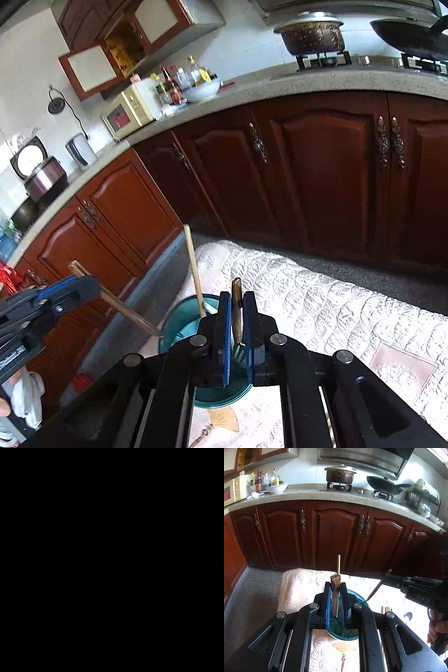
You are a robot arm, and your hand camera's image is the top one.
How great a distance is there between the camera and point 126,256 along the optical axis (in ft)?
3.813

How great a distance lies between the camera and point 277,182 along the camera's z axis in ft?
2.469

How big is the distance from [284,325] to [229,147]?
648 millimetres

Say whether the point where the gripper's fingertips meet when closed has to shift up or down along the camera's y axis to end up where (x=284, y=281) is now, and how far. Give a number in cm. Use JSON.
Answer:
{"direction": "down", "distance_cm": 3.6}

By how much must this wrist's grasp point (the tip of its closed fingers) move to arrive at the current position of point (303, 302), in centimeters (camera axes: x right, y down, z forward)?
(10.7, 6.0, 14.7)

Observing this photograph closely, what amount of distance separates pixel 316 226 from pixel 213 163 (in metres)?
0.493

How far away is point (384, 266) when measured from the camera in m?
0.688

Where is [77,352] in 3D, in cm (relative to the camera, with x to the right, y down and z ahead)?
(-93.4, 76.9, 90.8)

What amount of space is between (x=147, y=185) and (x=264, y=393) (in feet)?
3.955

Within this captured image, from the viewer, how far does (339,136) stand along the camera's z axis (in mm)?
492

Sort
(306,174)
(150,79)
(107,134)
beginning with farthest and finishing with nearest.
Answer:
1. (107,134)
2. (150,79)
3. (306,174)

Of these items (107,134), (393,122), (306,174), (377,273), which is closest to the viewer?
(393,122)

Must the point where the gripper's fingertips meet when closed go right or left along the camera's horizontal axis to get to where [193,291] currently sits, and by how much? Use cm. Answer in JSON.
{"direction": "left", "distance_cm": 6.4}

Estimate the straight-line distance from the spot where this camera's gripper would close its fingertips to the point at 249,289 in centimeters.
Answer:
21.5

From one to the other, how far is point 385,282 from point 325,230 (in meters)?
0.365

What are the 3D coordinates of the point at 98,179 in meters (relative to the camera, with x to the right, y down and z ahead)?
(-0.664, -0.253, 0.972)

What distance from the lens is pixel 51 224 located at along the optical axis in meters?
0.796

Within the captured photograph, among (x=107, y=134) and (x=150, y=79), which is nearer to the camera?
(x=150, y=79)

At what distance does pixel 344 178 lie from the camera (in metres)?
0.578

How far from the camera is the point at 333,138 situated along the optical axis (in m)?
0.511

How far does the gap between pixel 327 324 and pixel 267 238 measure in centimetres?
80.5

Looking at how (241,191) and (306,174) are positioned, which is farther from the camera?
(241,191)

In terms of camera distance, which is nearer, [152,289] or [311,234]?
[311,234]

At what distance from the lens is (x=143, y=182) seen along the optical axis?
1185 mm

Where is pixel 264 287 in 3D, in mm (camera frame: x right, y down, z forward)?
(62, 98, 315)

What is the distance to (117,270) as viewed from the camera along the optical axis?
3.680 ft

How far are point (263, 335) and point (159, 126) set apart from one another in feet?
3.127
